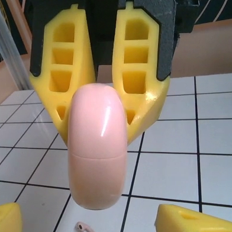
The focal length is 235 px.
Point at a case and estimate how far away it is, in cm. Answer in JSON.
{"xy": [97, 147], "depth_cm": 7.9}
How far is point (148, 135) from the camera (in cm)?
46.8
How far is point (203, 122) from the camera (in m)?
0.457
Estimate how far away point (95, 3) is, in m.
0.128
